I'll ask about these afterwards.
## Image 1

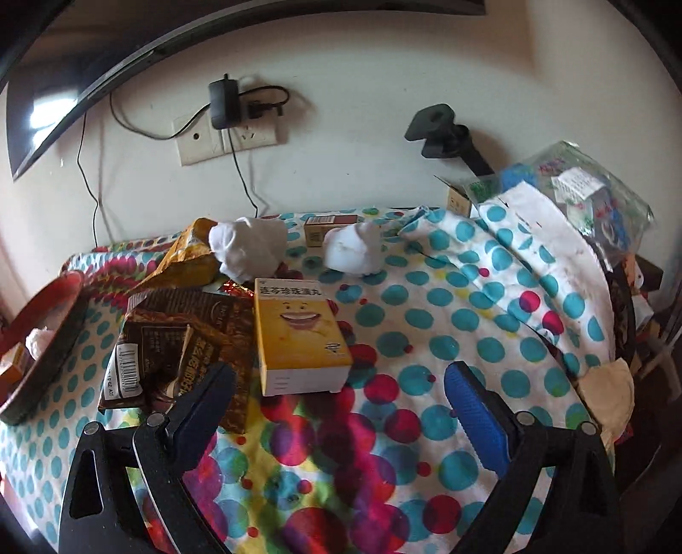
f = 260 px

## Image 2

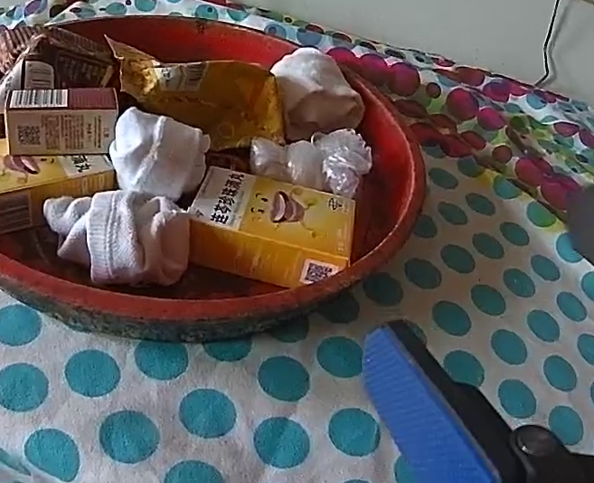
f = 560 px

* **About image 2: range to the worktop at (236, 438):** 227 millimeters
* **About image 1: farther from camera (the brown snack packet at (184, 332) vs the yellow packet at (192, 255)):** The yellow packet
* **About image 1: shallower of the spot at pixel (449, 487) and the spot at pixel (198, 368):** The spot at pixel (449, 487)
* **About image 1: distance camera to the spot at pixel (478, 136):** 319 millimeters
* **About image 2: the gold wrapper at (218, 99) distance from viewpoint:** 347 millimeters
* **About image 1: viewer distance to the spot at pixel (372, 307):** 219 millimeters
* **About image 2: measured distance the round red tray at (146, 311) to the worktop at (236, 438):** 68 millimeters
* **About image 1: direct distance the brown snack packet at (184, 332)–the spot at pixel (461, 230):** 269 millimeters
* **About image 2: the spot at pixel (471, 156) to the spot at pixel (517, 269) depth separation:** 78 millimeters
